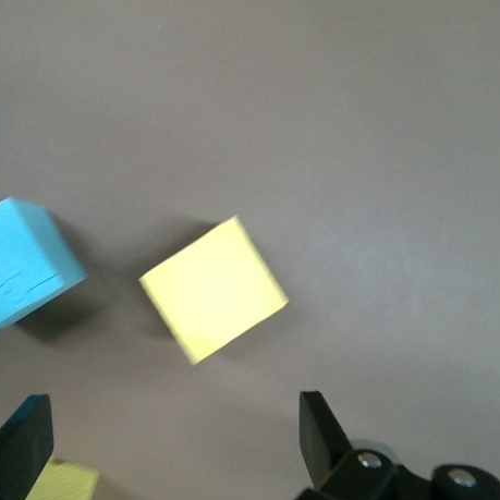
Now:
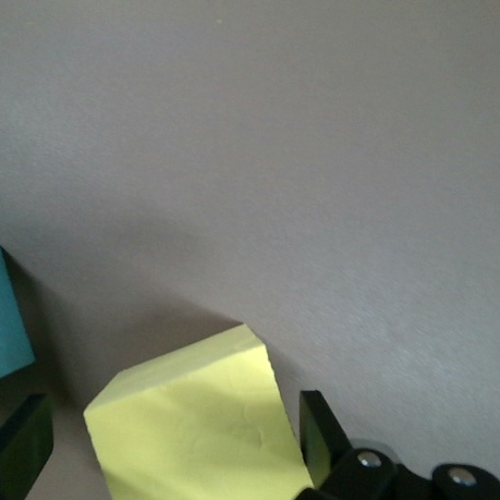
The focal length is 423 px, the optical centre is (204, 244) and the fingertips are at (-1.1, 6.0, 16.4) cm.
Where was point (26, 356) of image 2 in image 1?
[83, 273]
